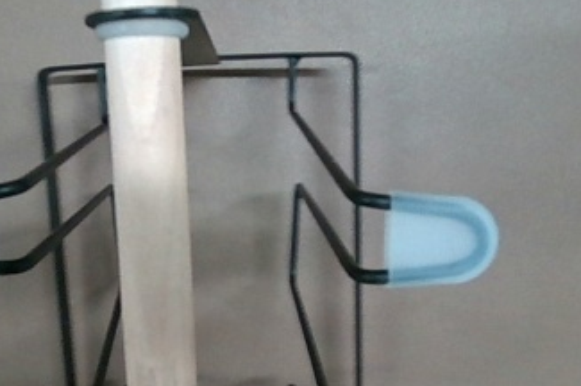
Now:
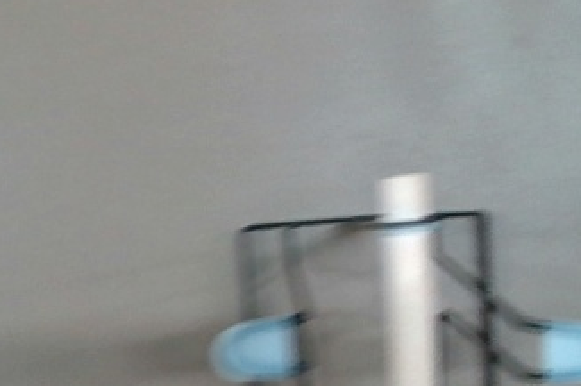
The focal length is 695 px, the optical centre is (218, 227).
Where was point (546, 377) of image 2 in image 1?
[391, 275]
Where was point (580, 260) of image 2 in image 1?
[434, 138]
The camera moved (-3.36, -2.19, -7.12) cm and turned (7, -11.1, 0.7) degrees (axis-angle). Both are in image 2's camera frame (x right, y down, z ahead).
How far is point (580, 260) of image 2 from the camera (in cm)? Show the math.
In image 1: (434, 138)
Lens distortion: small
With the camera's turn undone = (434, 138) rotated by (-7, 11.1, -0.7) degrees = (590, 216)
Disparity in y = 216 - 260 = -44 px
Pixels from centre = 216 - 227 = -11 px
Depth = (focal length * move down - pixels from centre * move ahead) / disparity = (695 * (-2.19) - (-11) * (-7.12)) / (-44) = (-1522.05 - 78.32) / (-44) = -1600.37 / (-44) = 36.4 cm
